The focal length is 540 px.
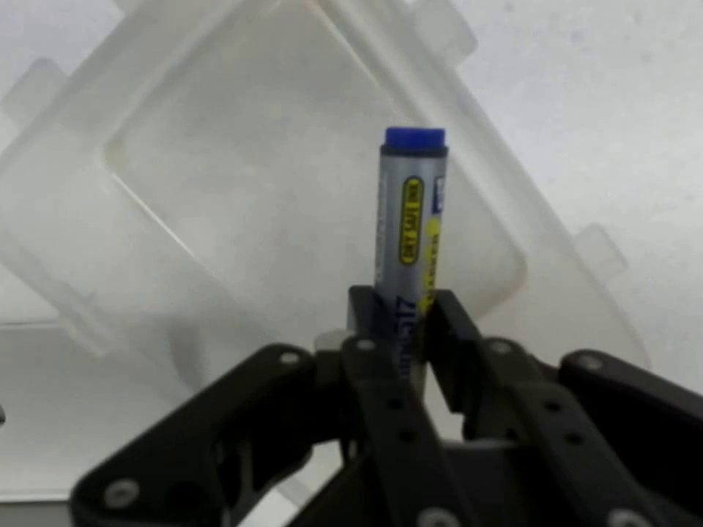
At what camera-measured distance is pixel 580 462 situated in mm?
85

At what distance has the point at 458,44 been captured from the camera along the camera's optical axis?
0.196 meters

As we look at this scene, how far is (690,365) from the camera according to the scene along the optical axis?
0.264 meters

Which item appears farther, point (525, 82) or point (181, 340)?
point (181, 340)

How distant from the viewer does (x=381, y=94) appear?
0.660 feet

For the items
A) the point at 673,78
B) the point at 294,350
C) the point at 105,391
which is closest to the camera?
the point at 294,350

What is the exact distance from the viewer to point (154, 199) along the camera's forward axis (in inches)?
8.34

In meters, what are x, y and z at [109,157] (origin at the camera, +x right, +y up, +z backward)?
(-0.095, 0.042, -0.203)

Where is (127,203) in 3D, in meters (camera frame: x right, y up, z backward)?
(-0.091, 0.024, -0.212)

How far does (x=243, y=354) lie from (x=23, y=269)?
10.2cm

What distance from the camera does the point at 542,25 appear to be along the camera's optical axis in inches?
7.69

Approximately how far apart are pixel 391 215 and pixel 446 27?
85mm

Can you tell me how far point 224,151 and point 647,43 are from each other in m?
0.158

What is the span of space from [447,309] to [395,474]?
0.080m

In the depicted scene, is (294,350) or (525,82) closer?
(294,350)

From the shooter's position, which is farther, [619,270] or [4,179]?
[619,270]

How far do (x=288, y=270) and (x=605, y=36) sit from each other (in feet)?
0.481

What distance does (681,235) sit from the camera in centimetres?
23.4

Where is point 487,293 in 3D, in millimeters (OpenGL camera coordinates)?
(59, -13, -240)

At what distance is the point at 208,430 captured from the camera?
94 mm

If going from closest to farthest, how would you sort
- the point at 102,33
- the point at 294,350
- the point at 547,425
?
1. the point at 547,425
2. the point at 294,350
3. the point at 102,33

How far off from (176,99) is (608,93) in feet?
0.526

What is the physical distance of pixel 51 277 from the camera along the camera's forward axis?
0.223 meters
